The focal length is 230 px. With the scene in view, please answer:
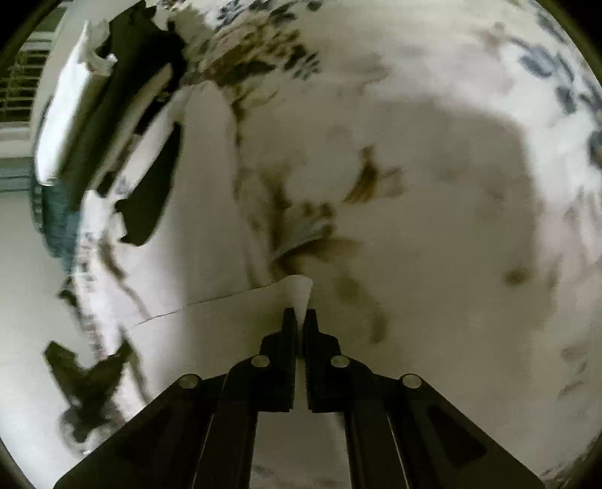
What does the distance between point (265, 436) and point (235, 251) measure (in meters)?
0.172

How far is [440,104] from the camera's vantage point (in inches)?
3.61

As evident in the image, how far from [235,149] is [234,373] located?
158mm

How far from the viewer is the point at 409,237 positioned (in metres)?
0.111

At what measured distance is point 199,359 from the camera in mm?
187

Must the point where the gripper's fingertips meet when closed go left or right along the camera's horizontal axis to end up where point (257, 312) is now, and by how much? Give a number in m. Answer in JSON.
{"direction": "left", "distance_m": 0.029}

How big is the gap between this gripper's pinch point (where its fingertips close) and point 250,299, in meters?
0.043

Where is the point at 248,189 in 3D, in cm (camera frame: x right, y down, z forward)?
(-3.7, -4.9, 16.0)

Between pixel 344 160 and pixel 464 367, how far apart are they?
0.140 meters

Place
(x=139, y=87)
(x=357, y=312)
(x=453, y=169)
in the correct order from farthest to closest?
(x=139, y=87)
(x=357, y=312)
(x=453, y=169)

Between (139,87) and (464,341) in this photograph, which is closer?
(464,341)

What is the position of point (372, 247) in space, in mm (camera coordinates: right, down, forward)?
(39, -5, 122)

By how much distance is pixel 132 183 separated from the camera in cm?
25.9

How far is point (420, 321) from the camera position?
11.1cm

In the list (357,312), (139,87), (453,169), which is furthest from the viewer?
(139,87)

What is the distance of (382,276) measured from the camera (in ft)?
0.394

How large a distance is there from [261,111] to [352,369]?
17.4 centimetres

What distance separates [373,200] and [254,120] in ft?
0.360

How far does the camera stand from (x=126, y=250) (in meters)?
0.271

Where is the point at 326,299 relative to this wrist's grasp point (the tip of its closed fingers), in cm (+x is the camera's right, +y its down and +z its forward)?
(1.5, -1.1, 0.8)

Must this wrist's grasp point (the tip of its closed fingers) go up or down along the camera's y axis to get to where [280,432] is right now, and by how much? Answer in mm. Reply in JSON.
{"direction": "down", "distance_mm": 114}

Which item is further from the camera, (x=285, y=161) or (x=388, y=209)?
(x=285, y=161)

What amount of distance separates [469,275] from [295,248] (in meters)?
0.103

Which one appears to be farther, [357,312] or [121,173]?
[121,173]

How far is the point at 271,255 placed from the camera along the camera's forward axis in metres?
0.155

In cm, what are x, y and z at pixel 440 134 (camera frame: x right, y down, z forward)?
(7.5, -6.6, 9.5)

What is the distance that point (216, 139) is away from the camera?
163mm
